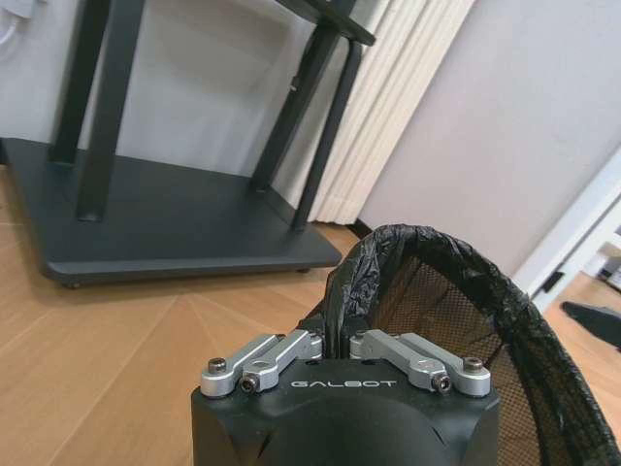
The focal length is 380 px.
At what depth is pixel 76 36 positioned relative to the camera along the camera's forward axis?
66.8cm

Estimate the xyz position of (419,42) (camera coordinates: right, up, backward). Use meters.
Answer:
(0.318, 0.583, -1.128)

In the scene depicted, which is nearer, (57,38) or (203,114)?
(57,38)

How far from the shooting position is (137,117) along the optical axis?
925mm

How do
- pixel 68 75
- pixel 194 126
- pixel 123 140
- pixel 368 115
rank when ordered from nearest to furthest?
pixel 68 75
pixel 123 140
pixel 194 126
pixel 368 115

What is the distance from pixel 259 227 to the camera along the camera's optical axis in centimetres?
94.7

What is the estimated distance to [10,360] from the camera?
1.580 feet

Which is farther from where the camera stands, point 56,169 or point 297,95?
point 297,95

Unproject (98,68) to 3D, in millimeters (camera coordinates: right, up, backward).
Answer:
(-410, 325, -724)

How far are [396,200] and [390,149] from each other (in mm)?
183

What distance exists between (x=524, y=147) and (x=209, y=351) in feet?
3.337

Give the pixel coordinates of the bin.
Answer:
(456,291)

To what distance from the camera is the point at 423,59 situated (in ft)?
3.864

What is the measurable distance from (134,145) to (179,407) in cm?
68.8

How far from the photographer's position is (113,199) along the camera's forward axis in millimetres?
739

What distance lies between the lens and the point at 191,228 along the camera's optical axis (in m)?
0.793

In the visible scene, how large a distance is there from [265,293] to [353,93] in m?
0.628

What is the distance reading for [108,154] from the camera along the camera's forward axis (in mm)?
622
